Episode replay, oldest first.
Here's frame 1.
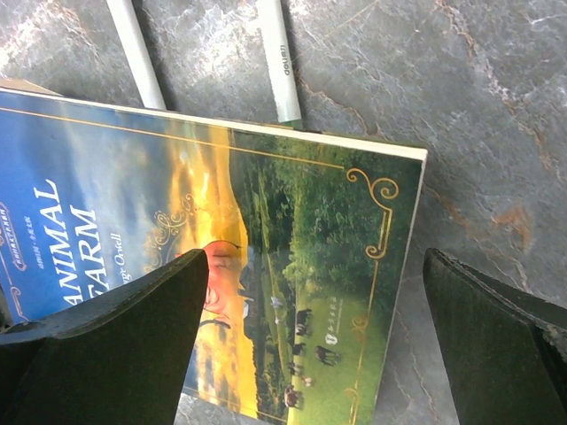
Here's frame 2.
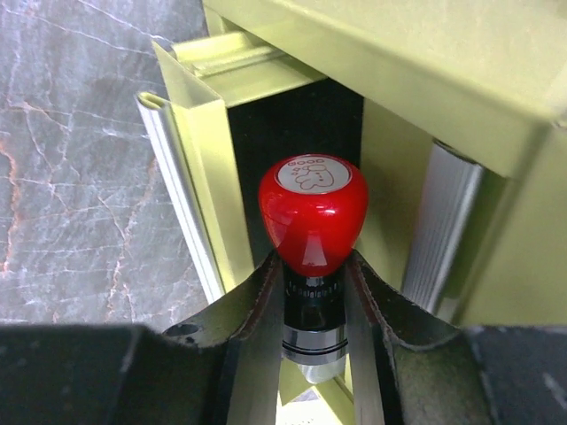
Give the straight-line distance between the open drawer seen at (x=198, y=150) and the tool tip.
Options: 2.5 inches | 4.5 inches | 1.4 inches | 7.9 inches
2.5 inches
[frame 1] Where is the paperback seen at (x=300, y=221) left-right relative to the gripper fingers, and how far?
left by 0.2 inches
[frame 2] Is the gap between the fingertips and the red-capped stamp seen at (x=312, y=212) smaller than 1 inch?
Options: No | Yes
No
